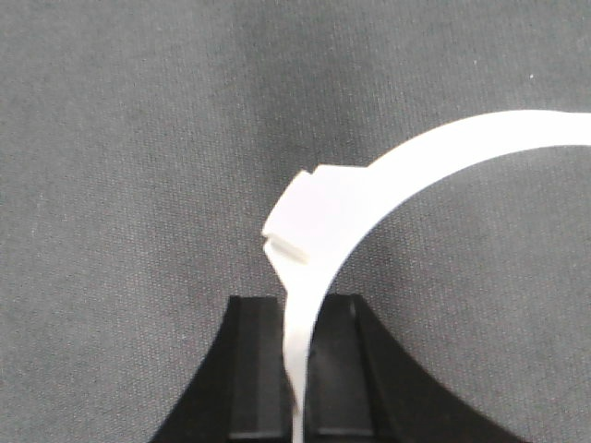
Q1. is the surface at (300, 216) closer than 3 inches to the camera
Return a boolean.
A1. false

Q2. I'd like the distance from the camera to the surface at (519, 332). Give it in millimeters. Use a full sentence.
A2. From the lens, the surface at (519, 332) is about 223 millimeters away.

